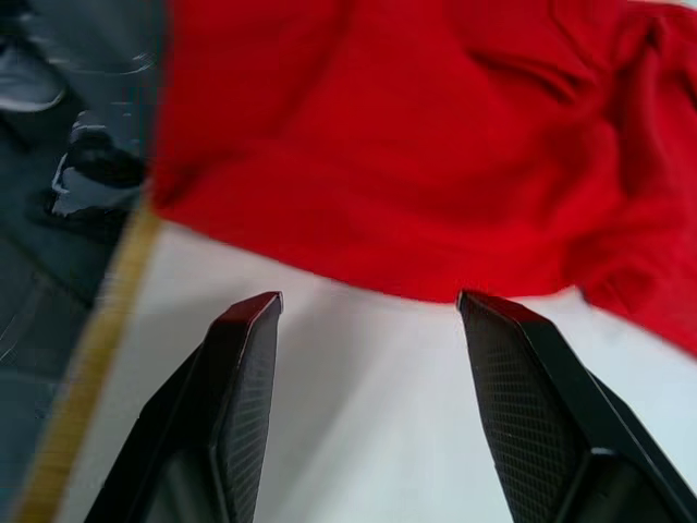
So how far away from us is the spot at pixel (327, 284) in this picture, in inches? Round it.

5 inches

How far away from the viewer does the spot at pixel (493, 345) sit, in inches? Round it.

3 inches

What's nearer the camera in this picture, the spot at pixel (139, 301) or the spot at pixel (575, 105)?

the spot at pixel (139, 301)

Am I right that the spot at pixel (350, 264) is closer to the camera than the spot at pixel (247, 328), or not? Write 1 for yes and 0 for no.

0

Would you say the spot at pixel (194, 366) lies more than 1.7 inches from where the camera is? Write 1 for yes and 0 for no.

1

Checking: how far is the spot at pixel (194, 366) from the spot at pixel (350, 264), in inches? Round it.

3 inches

